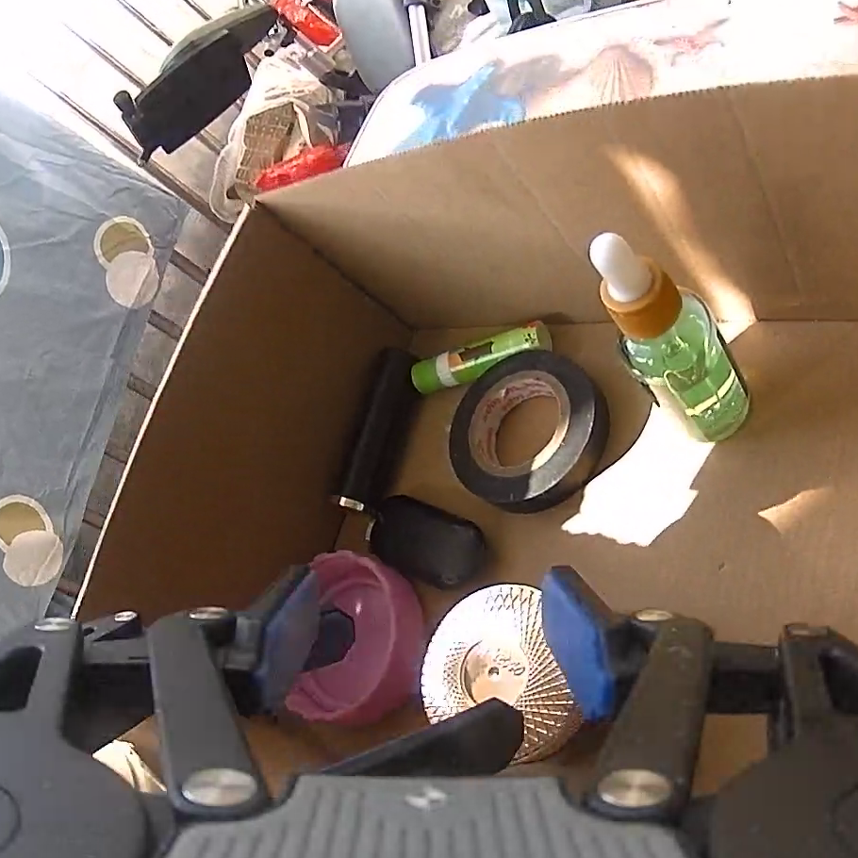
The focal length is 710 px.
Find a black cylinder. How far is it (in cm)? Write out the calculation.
Location: (379, 426)
Opposite edges: (356, 511), (407, 351)
Size in the image = √((407 − 356)² + (511 − 351)²) = 168 px
Real size ≈ 8.2 cm
Depth = focal length × real size ÷ size in the image = 710 × 8.2 ÷ 168 = 34.7 cm
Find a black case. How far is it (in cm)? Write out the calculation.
Location: (431, 539)
Opposite edges: (413, 581), (442, 508)
Size in the image = √((442 − 413)² + (581 − 508)²) = 79 px
Real size ≈ 3.4 cm
Depth = focal length × real size ÷ size in the image = 710 × 3.4 ÷ 79 = 30.6 cm
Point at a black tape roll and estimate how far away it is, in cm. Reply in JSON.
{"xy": [530, 431], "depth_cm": 29.2}
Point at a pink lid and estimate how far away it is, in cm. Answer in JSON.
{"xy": [365, 624], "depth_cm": 28.0}
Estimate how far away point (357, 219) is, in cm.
28.8
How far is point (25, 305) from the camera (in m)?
1.199
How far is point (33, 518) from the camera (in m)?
1.206
